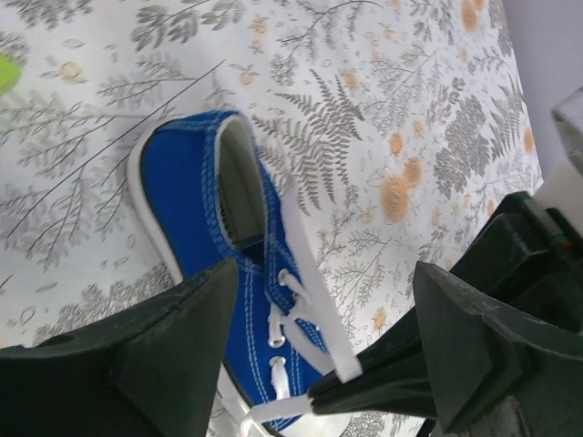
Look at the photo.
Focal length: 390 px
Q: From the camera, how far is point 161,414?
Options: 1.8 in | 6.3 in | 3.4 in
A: 3.4 in
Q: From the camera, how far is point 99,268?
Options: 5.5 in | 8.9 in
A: 8.9 in
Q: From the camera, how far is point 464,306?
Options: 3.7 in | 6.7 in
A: 3.7 in
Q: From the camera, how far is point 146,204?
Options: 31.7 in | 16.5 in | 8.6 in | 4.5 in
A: 8.6 in
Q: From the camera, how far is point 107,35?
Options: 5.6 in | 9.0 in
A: 9.0 in
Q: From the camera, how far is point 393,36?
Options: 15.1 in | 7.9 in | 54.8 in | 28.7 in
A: 15.1 in
